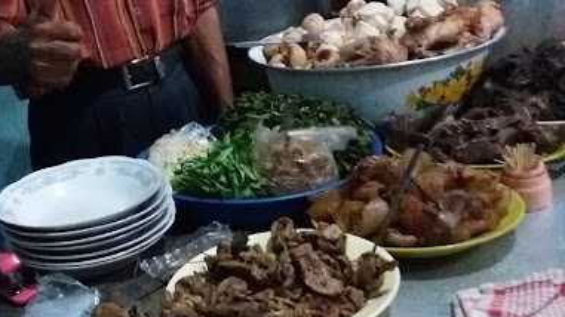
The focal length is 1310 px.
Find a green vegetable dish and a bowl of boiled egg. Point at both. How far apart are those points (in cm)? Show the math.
Green vegetable dish: at (239, 144), depth ≈ 170.3 cm
Bowl of boiled egg: at (383, 54), depth ≈ 174.6 cm
Difference in the image plane ≈ 22.9 cm
Depth difference = 174.6 - 170.3 = 4.3 cm
Total distance = sqrt(difference in the image plane^2 + depth difference^2) = sqrt(22.9^2 + 4.3^2) = 23.3 cm
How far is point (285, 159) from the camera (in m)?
1.64
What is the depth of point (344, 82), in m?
1.76
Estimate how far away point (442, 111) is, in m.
1.74
